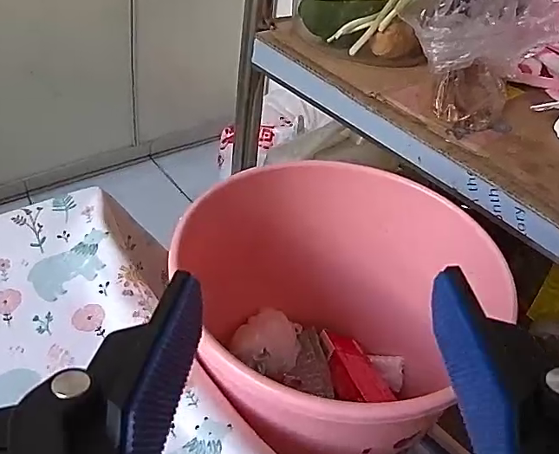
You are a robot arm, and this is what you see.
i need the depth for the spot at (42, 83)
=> approx. 0.980 m
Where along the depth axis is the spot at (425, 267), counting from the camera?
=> approx. 0.421 m
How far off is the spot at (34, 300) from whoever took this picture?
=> approx. 0.327 m
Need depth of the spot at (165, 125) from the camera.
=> approx. 1.243 m
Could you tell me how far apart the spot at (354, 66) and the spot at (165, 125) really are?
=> approx. 0.755 m
